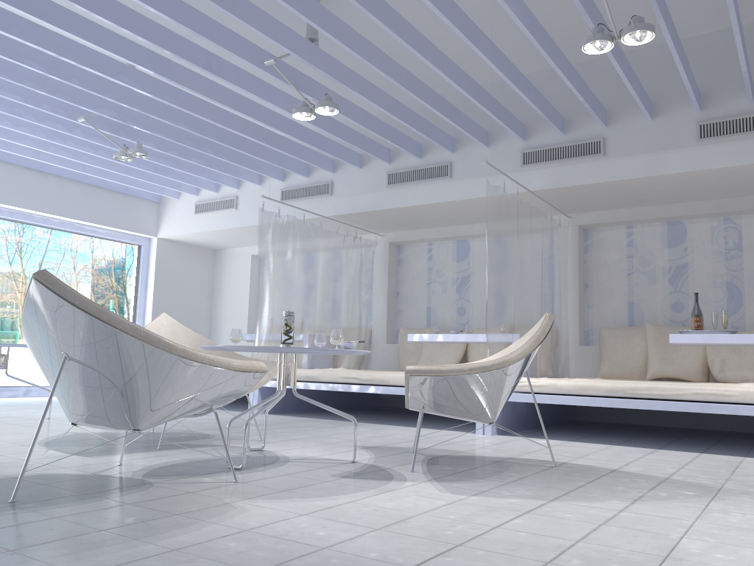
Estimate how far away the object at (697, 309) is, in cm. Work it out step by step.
Edge pixels: (697, 291), (696, 330)
Actual span ≈ 28.6 cm
Apparent span = √((697 − 696)² + (330 − 291)²) = 39 px
Focal length ≈ 650 px
Depth = focal length × actual span / apparent span = 650 × 28.6 / 39 = 476.7 cm
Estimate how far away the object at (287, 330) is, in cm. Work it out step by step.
Edge pixels: (288, 310), (287, 346)
Actual span ≈ 17.9 cm
Apparent span = √((288 − 287)² + (346 − 310)²) = 36 px
Depth = focal length × actual span / apparent span = 650 × 17.9 / 36 = 323.2 cm
